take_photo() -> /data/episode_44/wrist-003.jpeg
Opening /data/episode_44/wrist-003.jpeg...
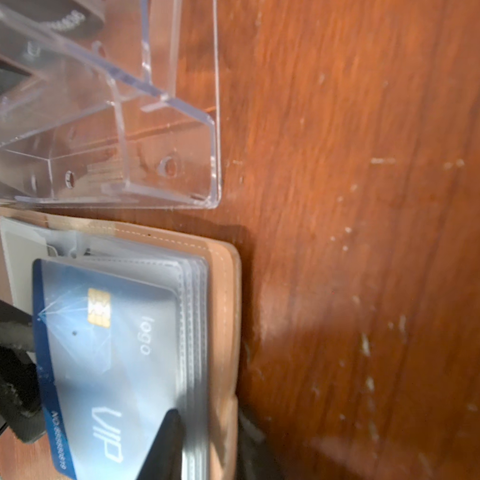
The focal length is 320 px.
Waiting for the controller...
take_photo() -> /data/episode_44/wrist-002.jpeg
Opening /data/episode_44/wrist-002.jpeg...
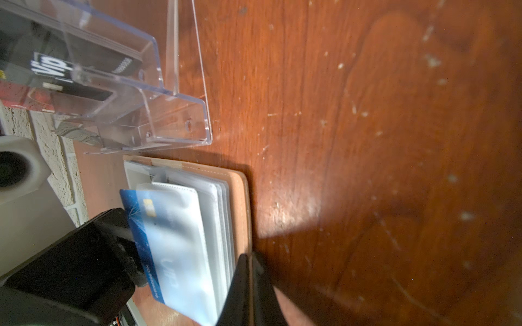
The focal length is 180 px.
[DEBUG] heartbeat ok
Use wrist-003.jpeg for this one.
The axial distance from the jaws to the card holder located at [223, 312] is 0.4 in.
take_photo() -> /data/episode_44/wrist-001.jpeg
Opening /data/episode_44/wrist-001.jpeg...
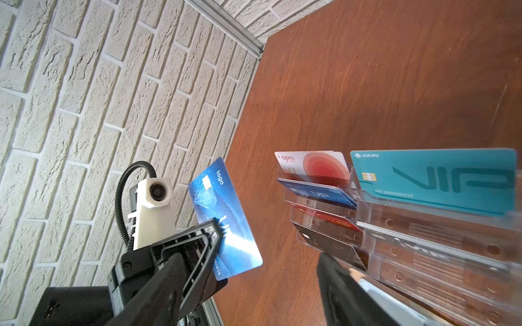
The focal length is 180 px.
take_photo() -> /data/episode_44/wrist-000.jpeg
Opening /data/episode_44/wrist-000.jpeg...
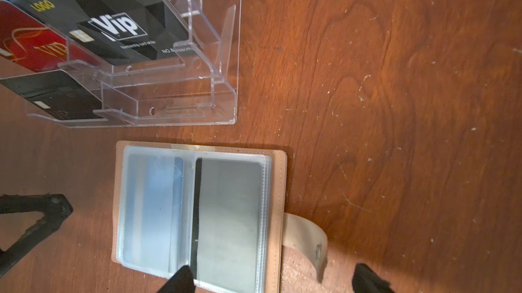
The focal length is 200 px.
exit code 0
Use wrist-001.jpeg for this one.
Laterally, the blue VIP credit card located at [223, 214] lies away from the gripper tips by 0.8 in left.
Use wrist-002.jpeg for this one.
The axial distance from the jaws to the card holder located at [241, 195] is 0.5 in.
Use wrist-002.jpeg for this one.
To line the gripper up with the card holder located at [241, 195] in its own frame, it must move 1.3 in up.
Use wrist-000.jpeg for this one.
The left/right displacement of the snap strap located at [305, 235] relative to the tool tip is 0.9 in right.
